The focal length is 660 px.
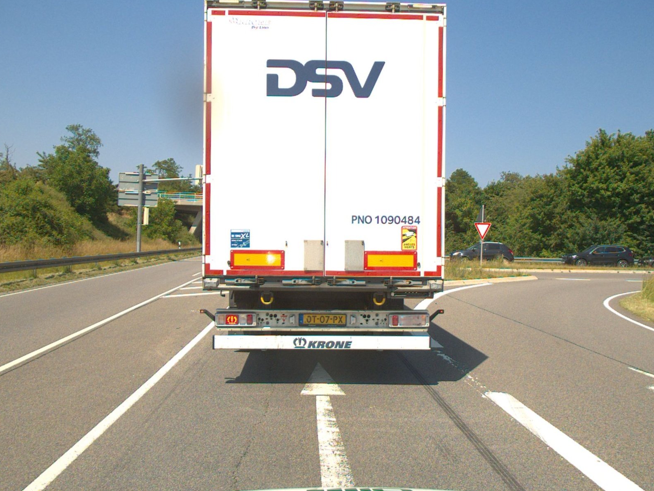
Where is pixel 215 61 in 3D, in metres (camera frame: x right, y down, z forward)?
(-1.18, -1.85, 6.98)

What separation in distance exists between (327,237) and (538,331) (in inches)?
239

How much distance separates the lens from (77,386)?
708 centimetres

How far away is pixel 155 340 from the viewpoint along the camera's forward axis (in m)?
10.2

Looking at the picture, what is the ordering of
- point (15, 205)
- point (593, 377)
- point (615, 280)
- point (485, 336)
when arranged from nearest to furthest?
point (593, 377) < point (485, 336) < point (615, 280) < point (15, 205)

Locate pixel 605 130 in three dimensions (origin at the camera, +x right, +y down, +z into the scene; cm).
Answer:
(2257, -892, 5395)

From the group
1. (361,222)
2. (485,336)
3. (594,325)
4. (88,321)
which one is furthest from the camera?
(594,325)

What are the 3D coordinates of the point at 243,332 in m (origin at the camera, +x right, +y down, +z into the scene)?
(-1.18, 1.16, 9.31)

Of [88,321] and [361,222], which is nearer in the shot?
[361,222]

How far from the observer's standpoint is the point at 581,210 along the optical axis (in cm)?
5449

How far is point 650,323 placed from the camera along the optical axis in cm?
1458

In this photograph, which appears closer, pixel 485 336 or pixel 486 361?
pixel 486 361

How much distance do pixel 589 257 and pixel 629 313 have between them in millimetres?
28642

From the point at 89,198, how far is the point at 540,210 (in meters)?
45.3

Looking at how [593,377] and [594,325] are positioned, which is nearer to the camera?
[593,377]

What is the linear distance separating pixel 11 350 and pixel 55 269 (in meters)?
21.9

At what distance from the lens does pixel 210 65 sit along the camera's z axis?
6.90 metres

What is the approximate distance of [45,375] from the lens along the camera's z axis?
25.0ft

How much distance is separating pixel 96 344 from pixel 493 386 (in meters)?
5.77

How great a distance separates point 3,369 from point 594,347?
8.33 metres

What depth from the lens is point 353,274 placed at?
6966 mm

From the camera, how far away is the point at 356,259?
7.32m

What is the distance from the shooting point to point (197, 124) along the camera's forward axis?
6.86 meters
